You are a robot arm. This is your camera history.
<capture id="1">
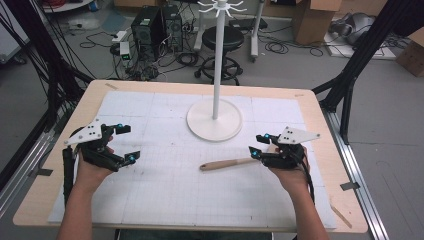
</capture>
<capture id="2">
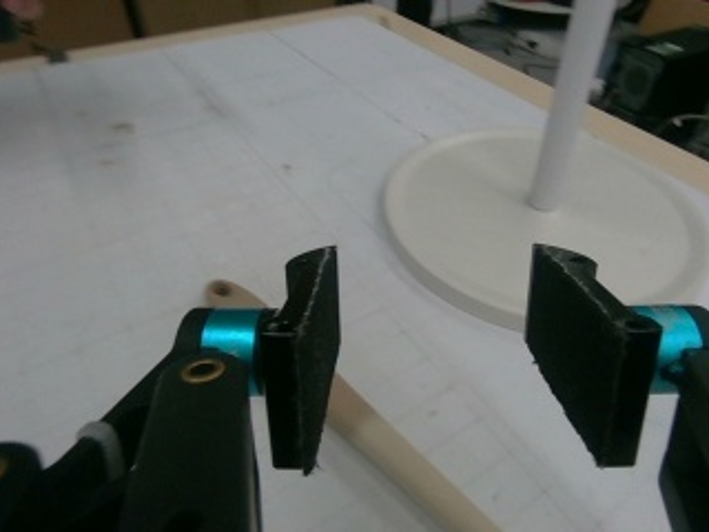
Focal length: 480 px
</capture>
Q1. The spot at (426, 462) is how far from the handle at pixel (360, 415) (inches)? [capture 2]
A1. About 1.4 inches.

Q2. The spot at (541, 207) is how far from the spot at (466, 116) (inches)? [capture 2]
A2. About 6.3 inches.

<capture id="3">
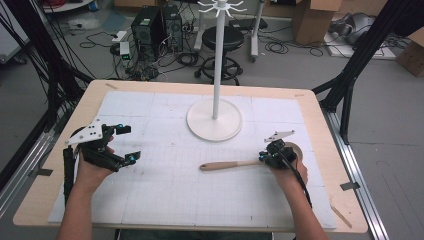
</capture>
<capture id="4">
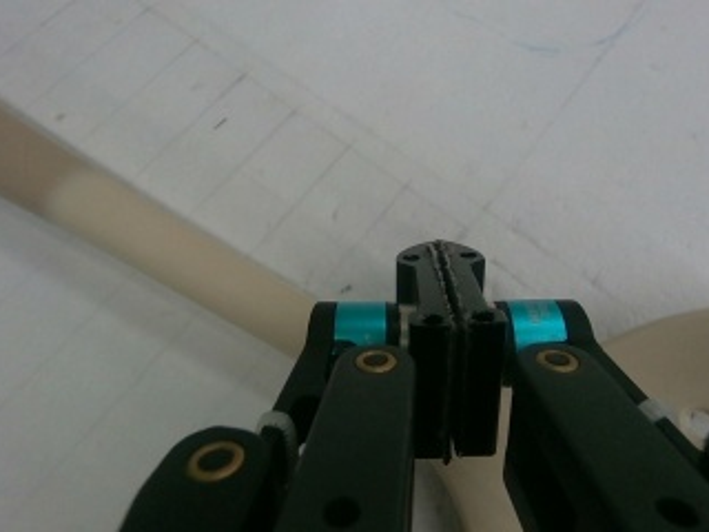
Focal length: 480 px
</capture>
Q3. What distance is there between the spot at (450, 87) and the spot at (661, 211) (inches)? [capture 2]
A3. About 9.7 inches.

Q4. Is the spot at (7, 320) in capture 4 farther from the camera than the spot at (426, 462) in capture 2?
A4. No.

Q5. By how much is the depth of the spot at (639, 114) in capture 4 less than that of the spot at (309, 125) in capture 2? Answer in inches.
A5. 11.2 inches.

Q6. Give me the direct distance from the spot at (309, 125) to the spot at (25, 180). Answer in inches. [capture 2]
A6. About 8.4 inches.

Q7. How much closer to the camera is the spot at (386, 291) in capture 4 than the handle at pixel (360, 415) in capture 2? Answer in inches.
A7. 3.7 inches.

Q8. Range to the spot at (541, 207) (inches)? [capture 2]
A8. About 11.7 inches.

